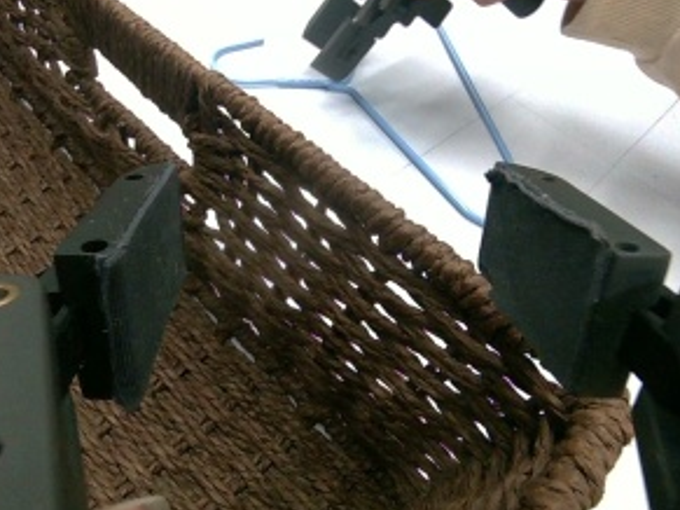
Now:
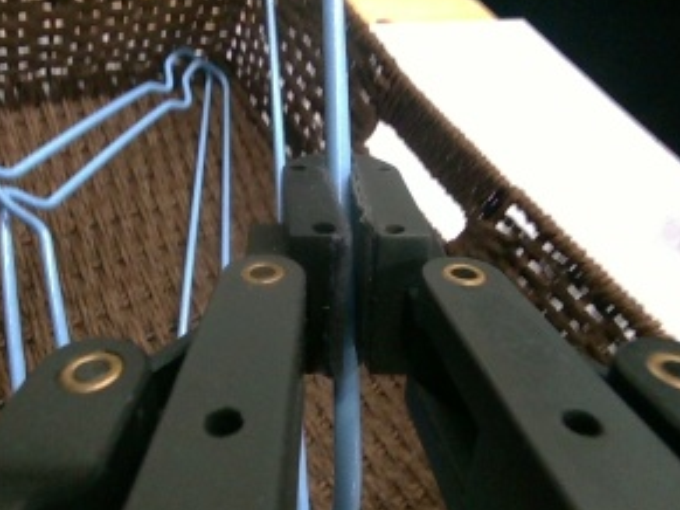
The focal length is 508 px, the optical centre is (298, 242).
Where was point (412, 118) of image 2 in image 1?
[97, 24]
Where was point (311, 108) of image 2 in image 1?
[40, 55]
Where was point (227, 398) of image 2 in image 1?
on the gripper
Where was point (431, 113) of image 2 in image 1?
[106, 8]
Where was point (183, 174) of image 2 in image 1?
out of view
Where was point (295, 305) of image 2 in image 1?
on the gripper
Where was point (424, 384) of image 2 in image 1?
on the gripper
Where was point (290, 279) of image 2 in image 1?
on the gripper
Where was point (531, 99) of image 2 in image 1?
out of view
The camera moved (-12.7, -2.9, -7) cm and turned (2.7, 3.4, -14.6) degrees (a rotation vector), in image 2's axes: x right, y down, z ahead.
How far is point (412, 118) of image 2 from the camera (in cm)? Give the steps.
Same point in image 1: (97, 24)
Lens distortion: small
Corrected for the turn = (97, 24) rotated by (-2.7, -3.4, 14.6) degrees = (126, 0)
Parallax in x = 126 - 412 = -286 px
Pixels from centre = 126 - 298 = -172 px
Depth = (focal length · move right - pixels from centre · move ahead) / parallax = (508 · (-12.7) - (-172) · (-7)) / (-286) = (-6451.6 - 1204) / (-286) = -7655.6 / (-286) = 26.8 cm
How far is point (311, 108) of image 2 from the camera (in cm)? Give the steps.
Same point in image 1: (40, 55)
Lens distortion: small
Corrected for the turn = (40, 55) rotated by (-2.7, -3.4, 14.6) degrees = (60, 14)
Parallax in x = 60 - 311 = -251 px
Pixels from centre = 60 - 298 = -238 px
Depth = (focal length · move right - pixels from centre · move ahead) / parallax = (508 · (-12.7) - (-238) · (-7)) / (-251) = (-6451.6 - 1666) / (-251) = -8117.6 / (-251) = 32.3 cm
